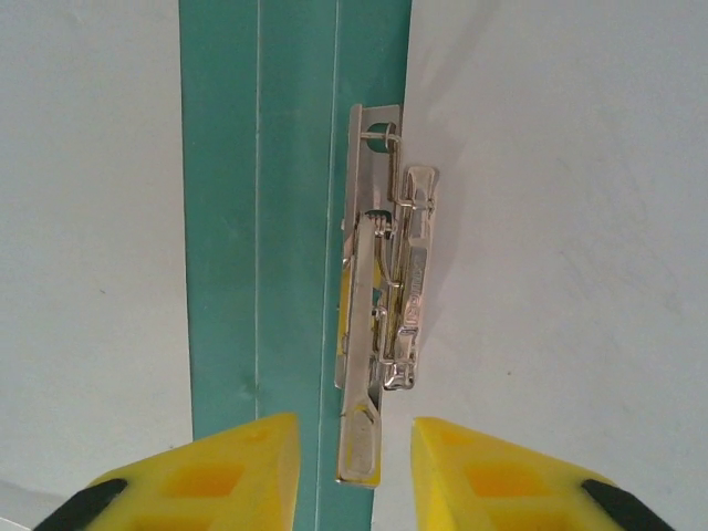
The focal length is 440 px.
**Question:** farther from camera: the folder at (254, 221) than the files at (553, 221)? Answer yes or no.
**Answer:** No.

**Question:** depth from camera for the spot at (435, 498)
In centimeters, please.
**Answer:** Approximately 6.9 cm.

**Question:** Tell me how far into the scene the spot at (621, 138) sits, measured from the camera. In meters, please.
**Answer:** Approximately 0.137 m.

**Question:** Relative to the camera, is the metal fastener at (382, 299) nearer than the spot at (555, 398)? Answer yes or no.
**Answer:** Yes.

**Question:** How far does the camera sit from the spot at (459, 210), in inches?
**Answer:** Approximately 5.2 in.

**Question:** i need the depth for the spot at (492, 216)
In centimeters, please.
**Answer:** Approximately 13.5 cm.

